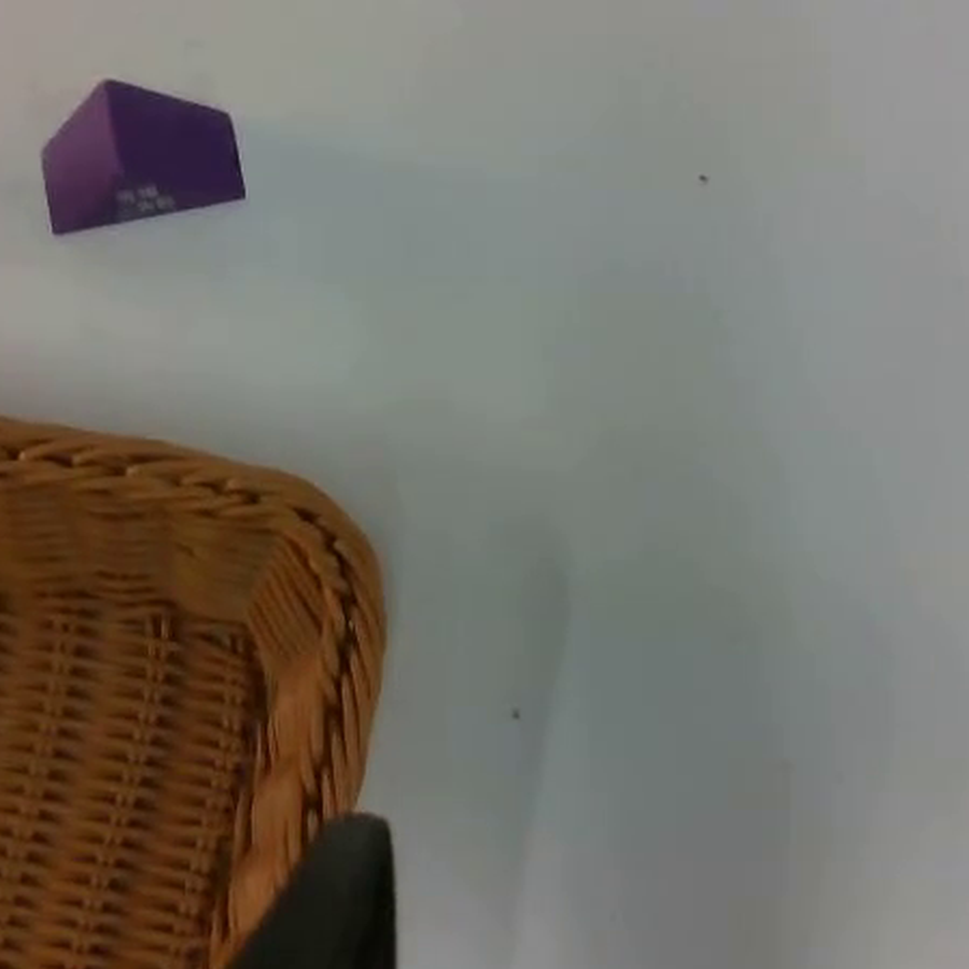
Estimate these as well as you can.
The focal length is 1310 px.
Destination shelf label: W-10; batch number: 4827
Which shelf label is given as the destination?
W-10
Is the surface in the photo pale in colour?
Yes, the surface is a pale whitish grey.
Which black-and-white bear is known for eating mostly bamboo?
The giant panda is known for eating mostly bamboo.
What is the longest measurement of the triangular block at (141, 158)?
0.059 m
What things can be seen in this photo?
A purple block-like object, part of a brown woven basket and a dark gripper tip are on or above a pale surface.
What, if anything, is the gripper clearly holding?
Nothing that can be seen
